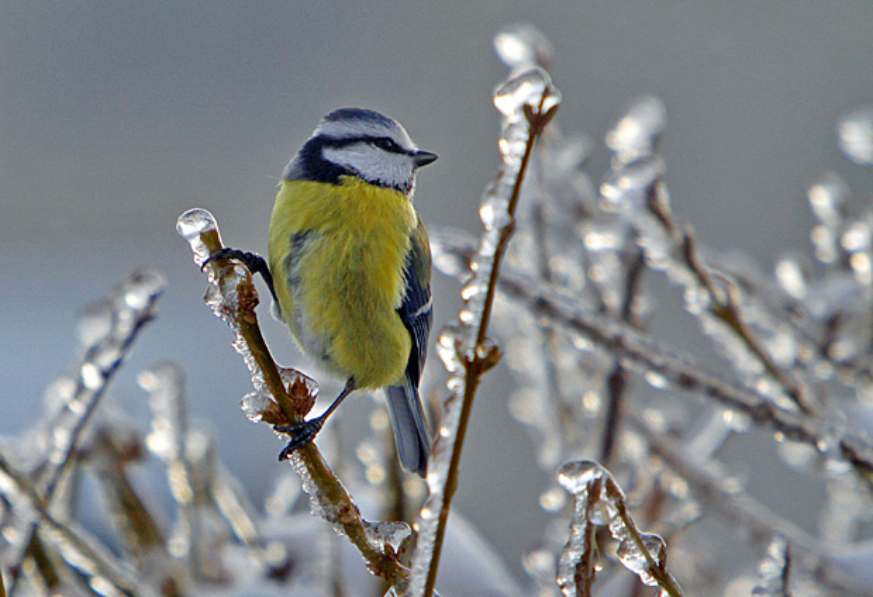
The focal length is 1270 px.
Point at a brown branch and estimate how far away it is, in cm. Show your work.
Position in the image: (292, 410)
Endpoints: (190, 213), (390, 585)
Size in pixels = sqrt((390 - 190)^2 + (585 - 213)^2) = 422 px
Physical size ≈ 10.9 cm
Distance from the camera = focal length * physical size / size in pixels = 1270 * 10.9 / 422 = 32.8 cm
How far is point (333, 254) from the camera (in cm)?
44.2
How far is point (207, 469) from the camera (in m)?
0.471
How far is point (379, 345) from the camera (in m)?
0.456
